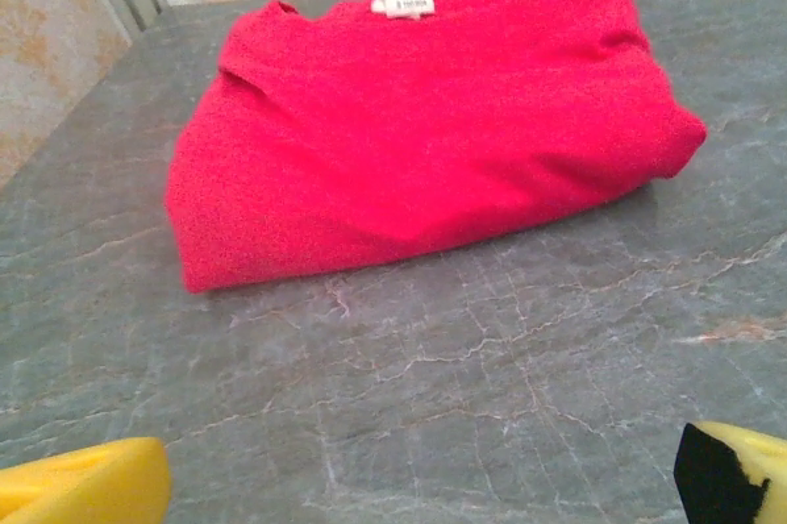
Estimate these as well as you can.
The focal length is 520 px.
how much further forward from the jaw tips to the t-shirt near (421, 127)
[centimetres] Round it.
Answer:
15 cm
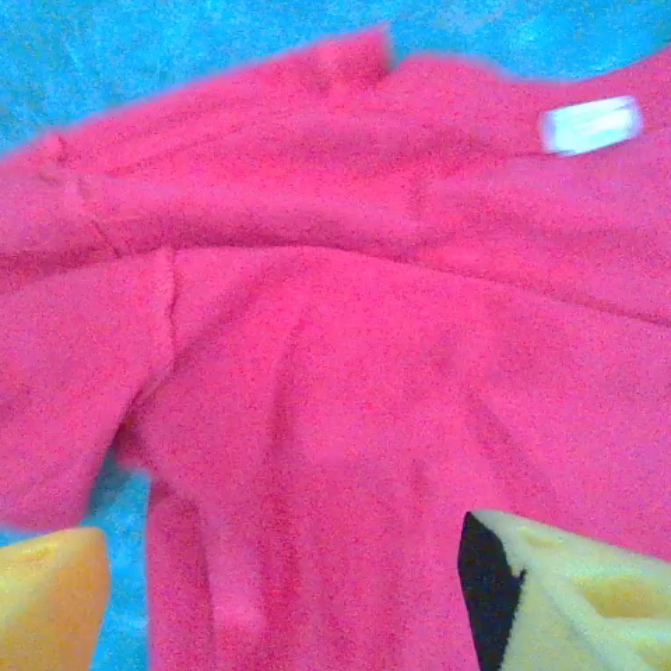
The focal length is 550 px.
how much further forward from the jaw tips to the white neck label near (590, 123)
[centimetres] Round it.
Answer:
16 cm
